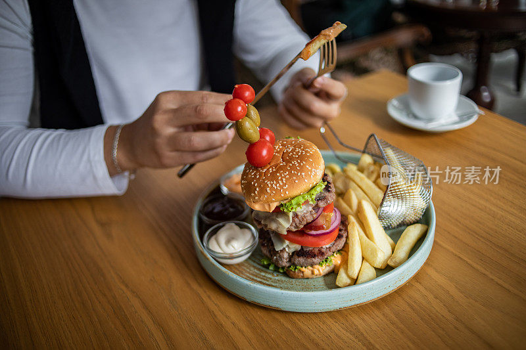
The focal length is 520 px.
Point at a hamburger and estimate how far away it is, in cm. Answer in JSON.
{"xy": [296, 211], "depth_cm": 59.3}
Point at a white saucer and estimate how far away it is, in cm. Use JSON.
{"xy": [420, 124], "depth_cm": 82.4}
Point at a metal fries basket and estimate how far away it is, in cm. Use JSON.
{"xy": [396, 180], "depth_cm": 63.0}
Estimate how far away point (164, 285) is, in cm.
60.8
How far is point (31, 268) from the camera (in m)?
0.65
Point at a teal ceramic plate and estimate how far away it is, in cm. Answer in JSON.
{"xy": [308, 289], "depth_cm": 58.9}
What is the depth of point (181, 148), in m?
0.66
